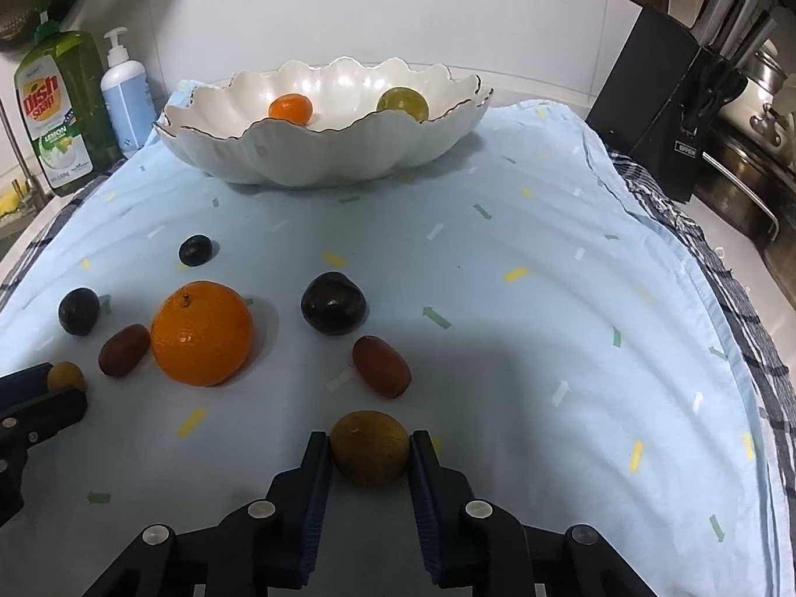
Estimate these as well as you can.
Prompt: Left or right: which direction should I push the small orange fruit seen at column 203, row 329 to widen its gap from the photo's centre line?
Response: left

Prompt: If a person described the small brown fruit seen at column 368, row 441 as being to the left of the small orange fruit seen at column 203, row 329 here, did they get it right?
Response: no

